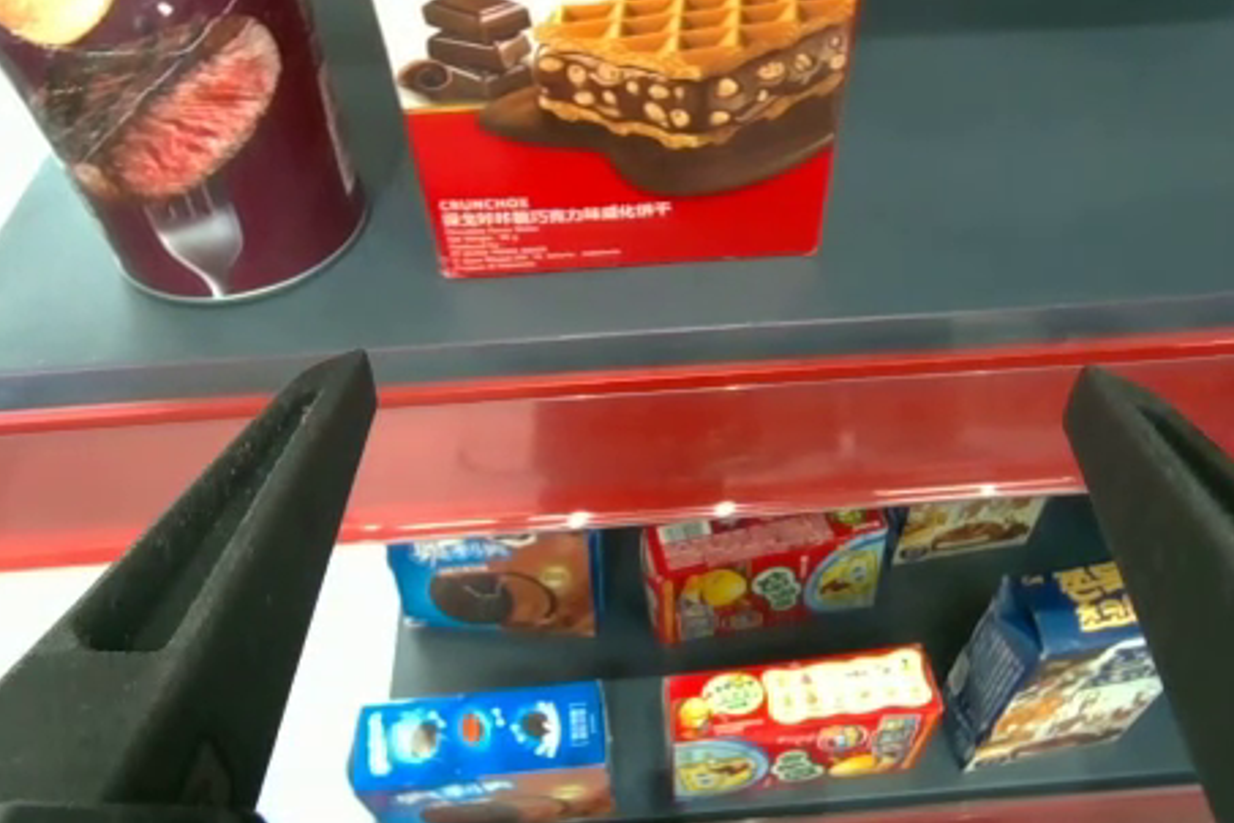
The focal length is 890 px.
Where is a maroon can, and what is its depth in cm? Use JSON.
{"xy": [148, 34], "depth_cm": 17.4}
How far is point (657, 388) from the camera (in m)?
0.206
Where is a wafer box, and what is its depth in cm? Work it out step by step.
Pixel: (622, 66)
Edge pixels: (407, 109), (837, 109)
Apparent size = 837 − 407 = 430 px
Physical size ≈ 9.3 cm
Distance = focal length × physical size / apparent size = 890 × 9.3 / 430 = 19.2 cm
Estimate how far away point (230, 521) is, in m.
0.095
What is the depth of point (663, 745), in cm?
52.7
